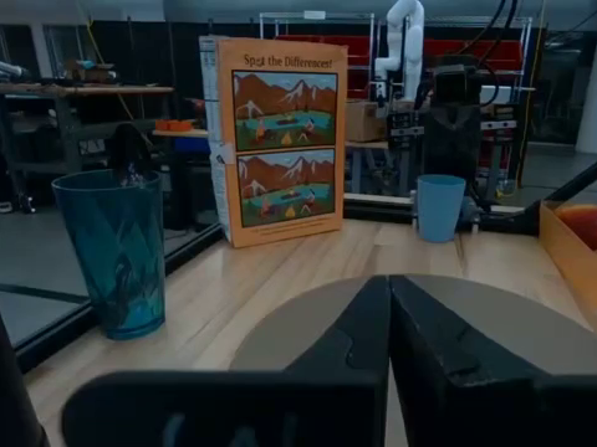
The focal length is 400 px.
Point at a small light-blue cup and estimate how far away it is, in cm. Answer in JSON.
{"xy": [440, 206], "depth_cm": 66.3}
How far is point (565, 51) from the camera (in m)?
5.105
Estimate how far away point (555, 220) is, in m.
0.612
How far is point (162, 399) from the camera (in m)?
0.035
